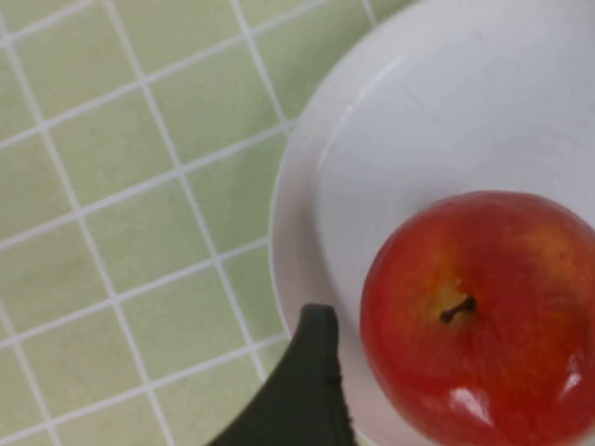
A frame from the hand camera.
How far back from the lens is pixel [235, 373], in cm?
24.1 centimeters.
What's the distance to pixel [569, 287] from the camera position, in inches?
6.1 inches.
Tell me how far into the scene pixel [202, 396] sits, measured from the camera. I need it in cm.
24.3 centimeters.
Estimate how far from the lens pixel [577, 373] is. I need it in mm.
152 millimeters.
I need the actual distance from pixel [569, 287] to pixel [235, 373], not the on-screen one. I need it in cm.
13.9 centimeters.
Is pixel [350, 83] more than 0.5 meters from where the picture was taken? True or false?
False.
